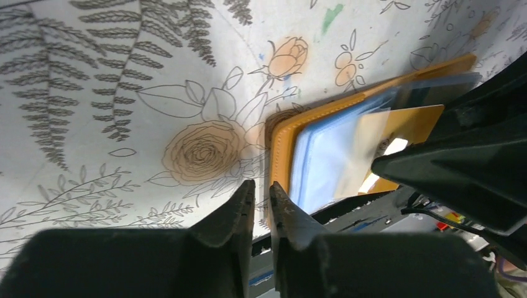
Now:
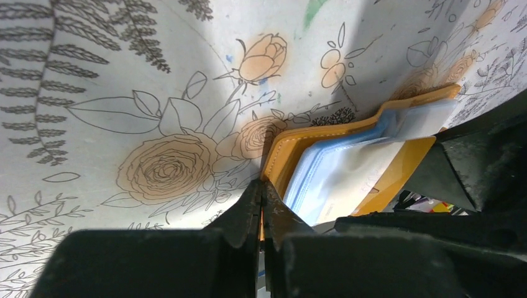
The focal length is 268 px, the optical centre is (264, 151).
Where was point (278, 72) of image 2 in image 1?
[299, 70]
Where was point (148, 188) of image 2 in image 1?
[186, 169]
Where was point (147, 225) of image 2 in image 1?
[180, 206]
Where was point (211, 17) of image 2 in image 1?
[251, 23]
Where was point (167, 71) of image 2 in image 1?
[213, 65]
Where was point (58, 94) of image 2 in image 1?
[132, 80]
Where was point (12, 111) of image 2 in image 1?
[100, 93]
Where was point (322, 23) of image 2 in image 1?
[336, 29]
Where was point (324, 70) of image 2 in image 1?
[337, 70]
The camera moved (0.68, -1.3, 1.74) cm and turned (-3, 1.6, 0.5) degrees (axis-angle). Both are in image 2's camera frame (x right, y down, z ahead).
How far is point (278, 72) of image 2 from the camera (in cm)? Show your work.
In image 1: (299, 70)
Lens distortion: small
Corrected for the turn = (299, 70) rotated by (3, -1.6, -0.5) degrees = (291, 54)
Shift in y = 54 - 72 = -18 px
Pixels from centre = 54 - 151 = -97 px
Depth = (focal length * move down - pixels from centre * move ahead) / shift = (268 * (-1.3) - (-97) * 1.74) / (-18) = (-348.4 - (-168.78)) / (-18) = -179.62 / (-18) = 10.0 cm
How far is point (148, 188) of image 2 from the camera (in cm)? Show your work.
In image 1: (186, 169)
Lens distortion: small
Corrected for the turn = (186, 169) rotated by (3, -1.6, -0.5) degrees = (178, 156)
Shift in y = 156 - 188 = -32 px
Pixels from centre = 156 - 151 = 5 px
Depth = (focal length * move down - pixels from centre * move ahead) / shift = (268 * (-1.3) - 5 * 1.74) / (-32) = (-348.4 - 8.7) / (-32) = -357.1 / (-32) = 11.2 cm
